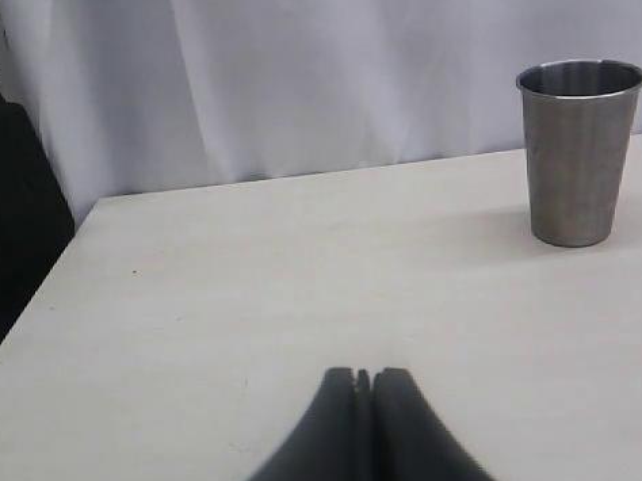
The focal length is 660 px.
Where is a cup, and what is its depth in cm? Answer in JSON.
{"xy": [577, 103], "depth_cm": 45.5}
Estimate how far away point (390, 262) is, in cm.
53.1
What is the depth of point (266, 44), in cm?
62.6
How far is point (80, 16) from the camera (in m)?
0.603
